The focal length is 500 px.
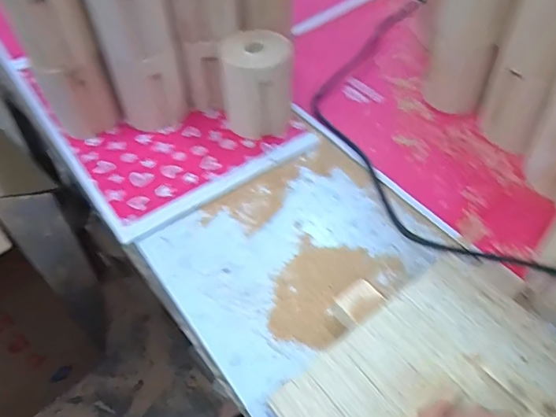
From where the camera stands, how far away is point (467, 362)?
38.1 centimetres

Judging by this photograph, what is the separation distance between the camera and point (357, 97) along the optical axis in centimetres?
65.0

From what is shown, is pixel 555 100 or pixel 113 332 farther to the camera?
pixel 113 332

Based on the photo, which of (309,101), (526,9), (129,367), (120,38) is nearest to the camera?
(526,9)

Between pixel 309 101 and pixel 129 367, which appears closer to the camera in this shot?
pixel 309 101

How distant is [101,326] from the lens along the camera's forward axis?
1.284 metres

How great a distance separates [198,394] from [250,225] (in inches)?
27.91

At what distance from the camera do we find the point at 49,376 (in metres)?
1.020

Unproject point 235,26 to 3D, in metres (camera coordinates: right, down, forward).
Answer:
(-0.049, -0.214, 0.582)

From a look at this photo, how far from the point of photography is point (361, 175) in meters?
0.558

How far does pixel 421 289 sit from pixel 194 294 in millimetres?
208

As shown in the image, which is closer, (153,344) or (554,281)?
(554,281)

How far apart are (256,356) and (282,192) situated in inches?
7.49

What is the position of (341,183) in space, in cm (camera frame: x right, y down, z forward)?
(7.1, -2.8, 55.2)

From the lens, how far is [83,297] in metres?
1.281

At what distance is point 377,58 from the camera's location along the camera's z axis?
690 mm

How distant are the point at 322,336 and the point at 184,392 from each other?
761 millimetres

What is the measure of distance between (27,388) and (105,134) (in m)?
0.658

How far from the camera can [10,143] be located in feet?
3.131

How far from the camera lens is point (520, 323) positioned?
1.303 feet

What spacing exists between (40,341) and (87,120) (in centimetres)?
51.9

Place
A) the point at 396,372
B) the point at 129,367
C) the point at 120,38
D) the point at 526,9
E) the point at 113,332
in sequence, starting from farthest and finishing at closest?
the point at 113,332, the point at 129,367, the point at 120,38, the point at 526,9, the point at 396,372

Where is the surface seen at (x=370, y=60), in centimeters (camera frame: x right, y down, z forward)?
(12.8, -20.5, 68.6)
